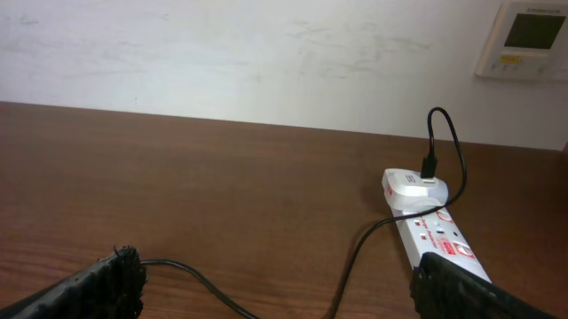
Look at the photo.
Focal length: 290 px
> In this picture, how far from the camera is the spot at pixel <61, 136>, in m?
roughly 0.519 m
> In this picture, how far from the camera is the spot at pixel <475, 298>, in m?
roughly 0.067 m
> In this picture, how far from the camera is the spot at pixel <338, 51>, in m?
roughly 0.546 m
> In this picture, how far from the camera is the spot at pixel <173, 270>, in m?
roughly 0.288 m
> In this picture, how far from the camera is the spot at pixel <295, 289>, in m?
roughly 0.279 m
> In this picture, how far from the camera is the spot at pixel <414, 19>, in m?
roughly 0.509 m
